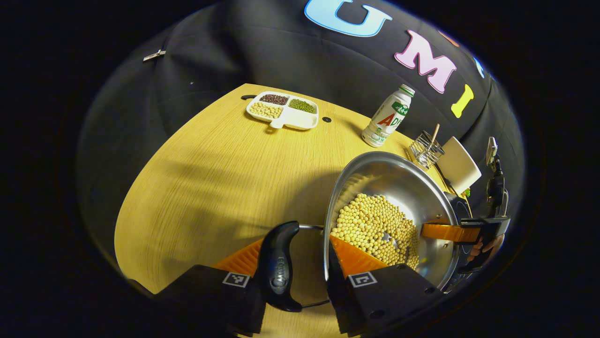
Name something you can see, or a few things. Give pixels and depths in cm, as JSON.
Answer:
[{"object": "wide steel pot", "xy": [398, 176], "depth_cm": 21.7}]

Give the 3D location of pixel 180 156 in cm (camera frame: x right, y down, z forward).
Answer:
(-17.8, -2.6, 17.0)

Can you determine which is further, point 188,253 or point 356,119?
point 356,119

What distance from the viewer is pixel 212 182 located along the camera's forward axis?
0.545 ft

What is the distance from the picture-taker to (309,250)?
0.147 metres

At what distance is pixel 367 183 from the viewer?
0.719 feet

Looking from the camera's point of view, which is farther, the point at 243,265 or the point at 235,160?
the point at 235,160

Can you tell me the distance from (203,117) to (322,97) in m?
0.431

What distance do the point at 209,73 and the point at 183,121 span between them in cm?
24.8

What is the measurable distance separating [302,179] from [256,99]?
24.3cm

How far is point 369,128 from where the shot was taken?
0.336 m

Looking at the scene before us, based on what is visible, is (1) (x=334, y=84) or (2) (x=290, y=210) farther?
(1) (x=334, y=84)

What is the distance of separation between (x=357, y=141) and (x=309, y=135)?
131 millimetres

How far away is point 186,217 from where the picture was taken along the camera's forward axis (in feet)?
0.413

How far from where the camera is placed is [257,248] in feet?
0.341

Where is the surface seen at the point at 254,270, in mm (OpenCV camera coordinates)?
(-30, 73, 75)

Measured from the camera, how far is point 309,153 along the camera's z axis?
0.256 metres

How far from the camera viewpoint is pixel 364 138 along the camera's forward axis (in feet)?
1.161
